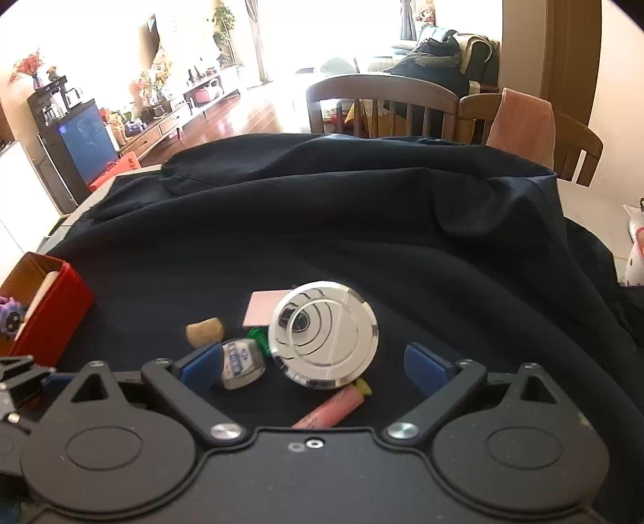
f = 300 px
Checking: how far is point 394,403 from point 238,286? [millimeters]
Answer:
173 millimeters or so.
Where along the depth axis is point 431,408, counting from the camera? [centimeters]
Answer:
Somewhere near 6.5 centimeters.
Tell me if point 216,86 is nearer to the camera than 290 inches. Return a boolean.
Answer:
true
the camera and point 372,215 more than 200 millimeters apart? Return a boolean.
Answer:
true
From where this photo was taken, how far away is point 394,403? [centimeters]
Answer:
Around 18.6 centimeters.
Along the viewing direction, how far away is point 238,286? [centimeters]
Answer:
Its depth is about 27.6 centimeters.
